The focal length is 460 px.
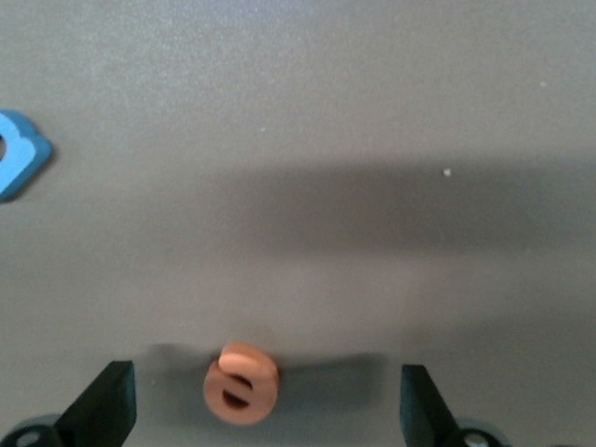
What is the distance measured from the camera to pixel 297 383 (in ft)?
0.540

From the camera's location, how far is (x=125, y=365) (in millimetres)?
146

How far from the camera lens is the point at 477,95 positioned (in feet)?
0.458

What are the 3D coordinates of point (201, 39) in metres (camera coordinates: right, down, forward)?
(-0.030, -0.058, 0.142)

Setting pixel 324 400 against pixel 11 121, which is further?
pixel 324 400

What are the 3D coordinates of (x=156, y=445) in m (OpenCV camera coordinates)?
(-0.053, 0.083, 0.174)

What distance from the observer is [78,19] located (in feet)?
0.468

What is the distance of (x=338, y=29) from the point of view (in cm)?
13.8

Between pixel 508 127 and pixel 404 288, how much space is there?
0.061 meters

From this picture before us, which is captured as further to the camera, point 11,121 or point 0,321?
point 0,321

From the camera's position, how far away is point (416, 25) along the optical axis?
13.6cm

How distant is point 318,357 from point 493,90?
0.105 meters

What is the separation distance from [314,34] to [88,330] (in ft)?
0.420

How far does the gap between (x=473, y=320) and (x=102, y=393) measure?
0.117 metres

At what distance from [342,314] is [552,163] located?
0.274ft

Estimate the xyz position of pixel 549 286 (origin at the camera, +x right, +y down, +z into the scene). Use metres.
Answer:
(0.083, 0.021, 0.151)

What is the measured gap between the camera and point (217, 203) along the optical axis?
152 mm

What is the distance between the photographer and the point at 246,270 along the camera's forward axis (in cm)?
15.7

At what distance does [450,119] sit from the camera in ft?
0.465

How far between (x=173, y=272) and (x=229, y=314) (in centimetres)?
2.4
